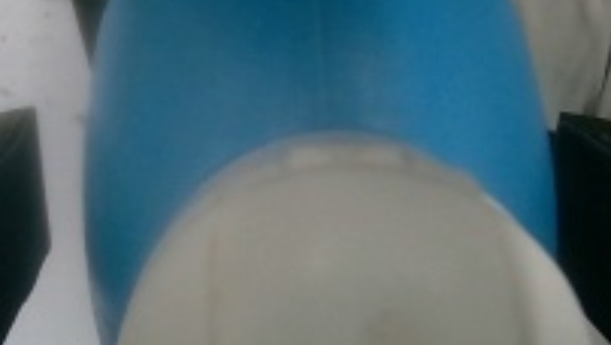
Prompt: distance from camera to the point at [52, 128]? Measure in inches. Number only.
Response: 12.9

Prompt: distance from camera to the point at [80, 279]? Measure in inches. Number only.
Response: 13.4

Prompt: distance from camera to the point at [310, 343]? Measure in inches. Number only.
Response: 2.0

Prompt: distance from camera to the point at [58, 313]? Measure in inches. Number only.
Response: 13.4

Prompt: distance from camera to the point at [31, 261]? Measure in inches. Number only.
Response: 4.6

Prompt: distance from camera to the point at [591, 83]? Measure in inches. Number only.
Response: 19.5

